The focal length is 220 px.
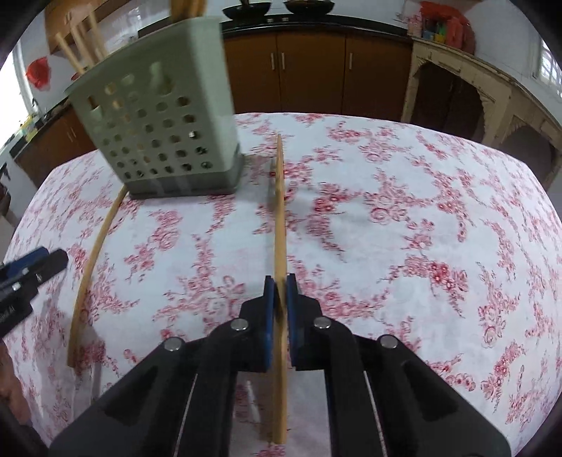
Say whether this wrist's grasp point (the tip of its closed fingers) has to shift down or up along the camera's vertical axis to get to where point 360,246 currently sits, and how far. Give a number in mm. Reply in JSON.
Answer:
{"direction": "up", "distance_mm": 24}

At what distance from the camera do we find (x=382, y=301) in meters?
0.12

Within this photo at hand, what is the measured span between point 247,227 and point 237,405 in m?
0.12

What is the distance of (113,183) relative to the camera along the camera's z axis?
215 millimetres

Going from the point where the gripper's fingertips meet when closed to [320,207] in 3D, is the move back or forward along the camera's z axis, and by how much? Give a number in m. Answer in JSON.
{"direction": "forward", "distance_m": 0.040}

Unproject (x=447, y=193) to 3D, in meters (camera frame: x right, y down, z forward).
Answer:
(0.175, -0.038, 0.174)

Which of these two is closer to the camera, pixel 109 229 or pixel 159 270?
pixel 159 270

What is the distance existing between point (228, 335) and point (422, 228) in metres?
0.16

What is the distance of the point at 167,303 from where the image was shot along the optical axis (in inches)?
5.00

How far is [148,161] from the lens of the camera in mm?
155

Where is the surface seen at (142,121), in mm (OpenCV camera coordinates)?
(-102, -80, 121)

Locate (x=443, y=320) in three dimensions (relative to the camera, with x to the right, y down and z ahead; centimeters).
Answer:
(11.1, 6.2, 10.6)

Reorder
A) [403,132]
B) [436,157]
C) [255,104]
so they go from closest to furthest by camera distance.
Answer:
[436,157] → [403,132] → [255,104]

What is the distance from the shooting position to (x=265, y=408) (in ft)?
0.29

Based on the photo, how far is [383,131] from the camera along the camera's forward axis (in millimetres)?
239

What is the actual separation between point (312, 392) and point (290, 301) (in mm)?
57

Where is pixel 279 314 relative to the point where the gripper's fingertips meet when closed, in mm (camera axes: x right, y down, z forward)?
(-2, 13, -10)

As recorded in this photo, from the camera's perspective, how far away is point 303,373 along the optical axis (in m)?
0.10

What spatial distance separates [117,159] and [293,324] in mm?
201

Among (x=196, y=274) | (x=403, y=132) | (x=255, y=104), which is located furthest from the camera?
(x=255, y=104)

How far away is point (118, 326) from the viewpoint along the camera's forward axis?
115mm

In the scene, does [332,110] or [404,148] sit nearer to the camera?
[404,148]

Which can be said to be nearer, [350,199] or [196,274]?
[196,274]

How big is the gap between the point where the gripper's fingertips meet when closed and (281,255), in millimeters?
24

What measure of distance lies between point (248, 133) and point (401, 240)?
207 millimetres

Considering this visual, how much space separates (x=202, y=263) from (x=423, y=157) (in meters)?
0.26

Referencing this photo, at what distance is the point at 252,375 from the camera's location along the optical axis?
100mm
